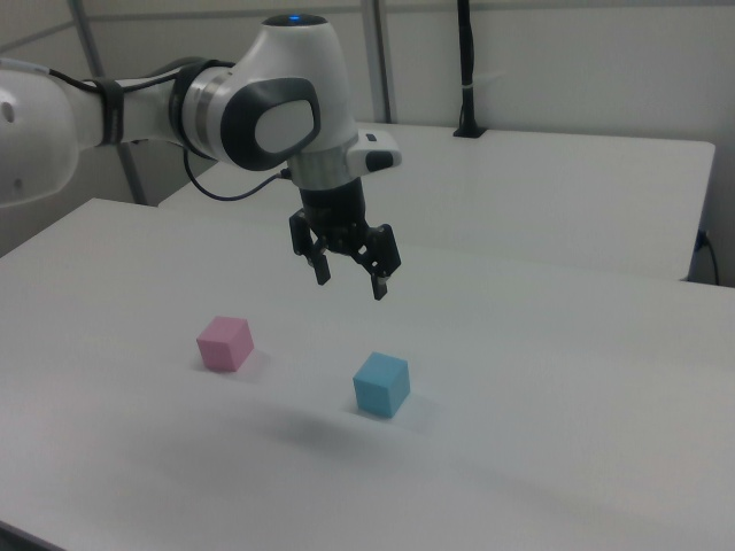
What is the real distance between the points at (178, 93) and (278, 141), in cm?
12.4
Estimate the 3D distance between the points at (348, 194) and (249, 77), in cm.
18.5
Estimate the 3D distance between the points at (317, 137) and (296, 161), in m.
0.041
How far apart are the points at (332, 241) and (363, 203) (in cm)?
6.7
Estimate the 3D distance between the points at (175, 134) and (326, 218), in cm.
19.1
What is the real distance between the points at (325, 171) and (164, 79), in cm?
19.3
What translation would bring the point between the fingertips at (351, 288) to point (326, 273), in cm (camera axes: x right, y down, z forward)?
-3.4, -2.0, 2.1
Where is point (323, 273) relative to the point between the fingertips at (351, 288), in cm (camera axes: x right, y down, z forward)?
-3.9, -2.0, 1.4
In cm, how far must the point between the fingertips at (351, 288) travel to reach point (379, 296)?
5.0
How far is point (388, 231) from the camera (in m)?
0.829
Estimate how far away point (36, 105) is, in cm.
53.6
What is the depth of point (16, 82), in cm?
53.8
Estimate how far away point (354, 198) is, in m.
0.811
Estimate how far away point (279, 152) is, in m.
0.694
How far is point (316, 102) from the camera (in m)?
0.716
